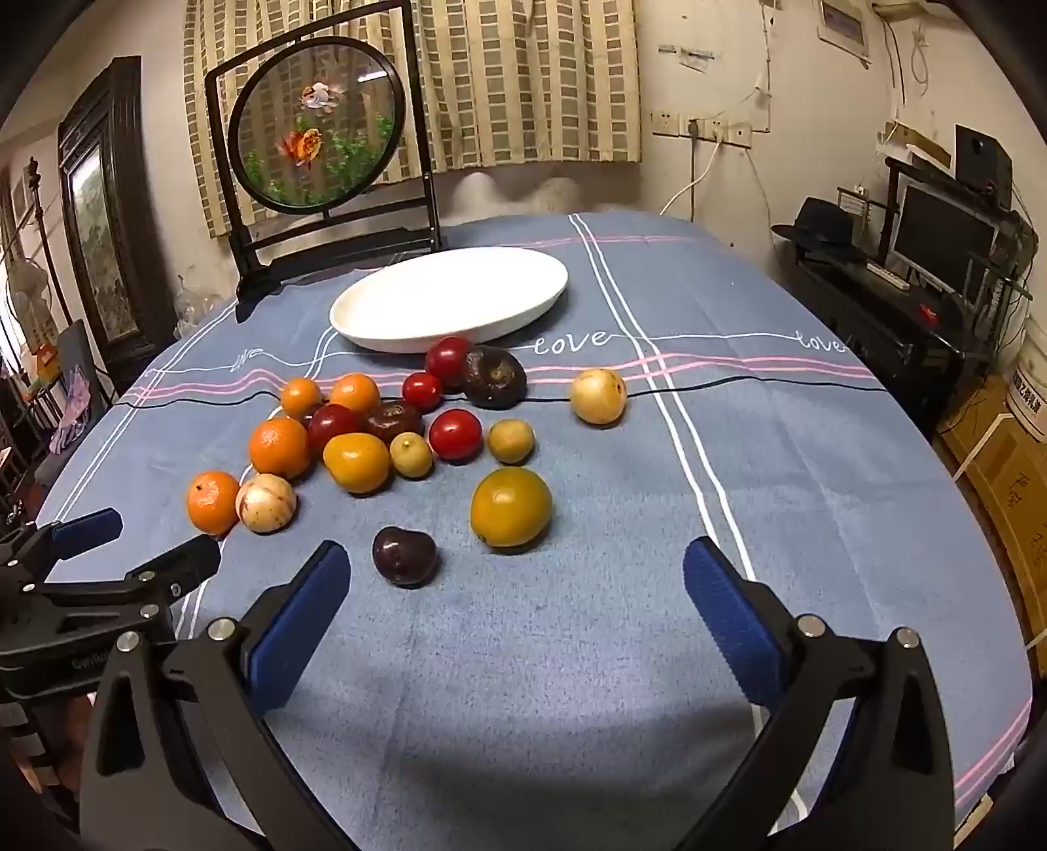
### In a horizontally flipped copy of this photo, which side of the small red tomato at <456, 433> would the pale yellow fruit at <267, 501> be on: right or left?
right

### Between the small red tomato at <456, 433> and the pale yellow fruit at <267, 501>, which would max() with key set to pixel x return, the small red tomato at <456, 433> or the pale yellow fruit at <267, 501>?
the small red tomato

